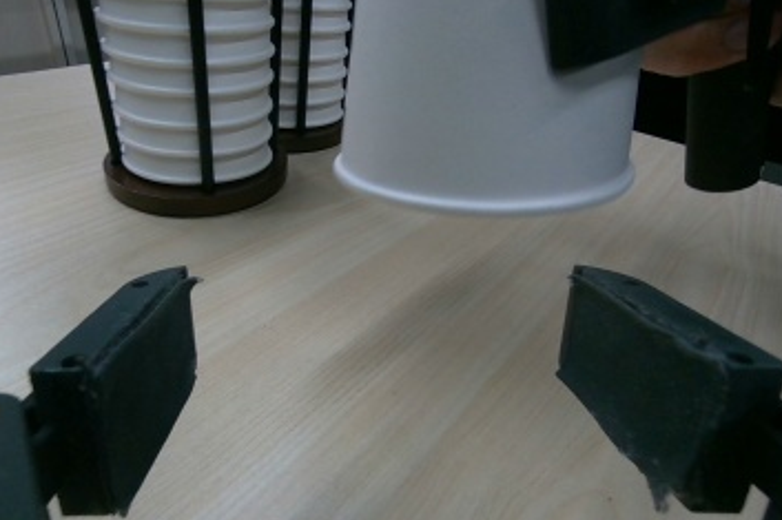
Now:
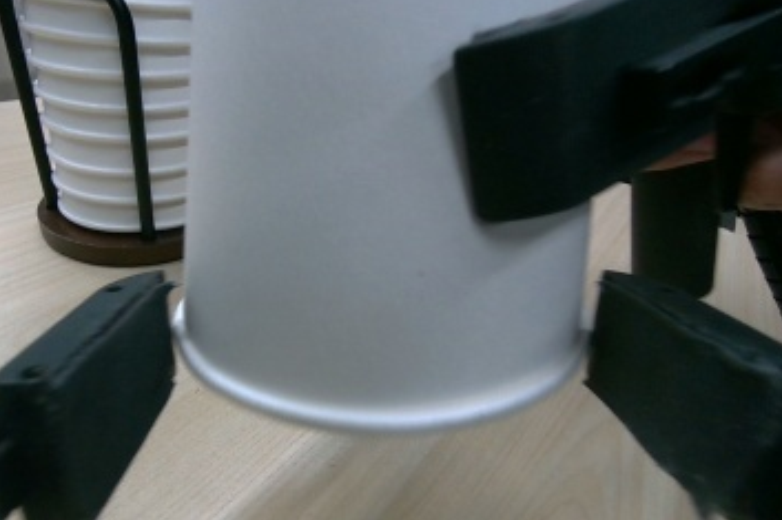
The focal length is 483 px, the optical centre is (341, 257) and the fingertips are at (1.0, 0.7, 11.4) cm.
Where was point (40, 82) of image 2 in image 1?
[107, 40]
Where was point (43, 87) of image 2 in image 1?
[109, 44]
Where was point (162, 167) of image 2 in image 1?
[225, 120]
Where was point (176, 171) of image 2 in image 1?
[235, 126]
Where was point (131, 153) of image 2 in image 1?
[195, 108]
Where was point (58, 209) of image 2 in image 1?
[123, 164]
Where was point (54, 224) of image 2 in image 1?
[120, 177]
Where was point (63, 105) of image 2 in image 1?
[128, 61]
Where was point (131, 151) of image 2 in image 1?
[195, 106]
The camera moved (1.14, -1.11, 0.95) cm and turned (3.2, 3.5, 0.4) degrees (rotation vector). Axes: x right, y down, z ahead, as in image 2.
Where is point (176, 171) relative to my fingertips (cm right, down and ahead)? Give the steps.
In image 1: (235, 126)
Lens distortion: small
With the camera's turn undone = (235, 126) rotated by (-3.2, -3.5, -0.4) degrees = (204, 154)
Shift in x = 204 - 176 = 28 px
Pixels from centre = 204 - 341 = -137 px
Depth = (focal length * move right - pixels from centre * move ahead) / shift = (483 * 1.14 - (-137) * 0.95) / 28 = (550.62 - (-130.15)) / 28 = 680.77 / 28 = 24.3 cm
Right of the camera = (x - centre x) * depth / focal length = (176 - 341) * 24.3 / 483 = -8.3 cm
Down from the camera = (y - centre y) * depth / focal length = (171 - 257) * 24.3 / 483 = -4.3 cm
Offset = (right, down, depth) - fingertips = (-8.3, -4.3, 24.3) - (1.0, 0.7, 11.4) = (-9.3, -5.0, 12.9) cm
Is that point where the fingertips would close? no
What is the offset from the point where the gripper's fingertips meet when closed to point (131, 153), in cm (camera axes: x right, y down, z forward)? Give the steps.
In image 1: (195, 108)
Lens distortion: small
With the camera's turn undone = (195, 108) rotated by (-3.2, -3.5, -0.4) degrees = (164, 135)
Shift in x = 164 - 131 = 33 px
Pixels from centre = 164 - 341 = -177 px
Depth = (focal length * move right - pixels from centre * move ahead) / shift = (483 * 1.14 - (-177) * 0.95) / 33 = (550.62 - (-168.15)) / 33 = 718.77 / 33 = 21.8 cm
Right of the camera = (x - centre x) * depth / focal length = (131 - 341) * 21.8 / 483 = -9.5 cm
Down from the camera = (y - centre y) * depth / focal length = (153 - 257) * 21.8 / 483 = -4.7 cm
Offset = (right, down, depth) - fingertips = (-9.5, -4.7, 21.8) - (1.0, 0.7, 11.4) = (-10.5, -5.4, 10.4) cm
Is that point where the fingertips would close? no
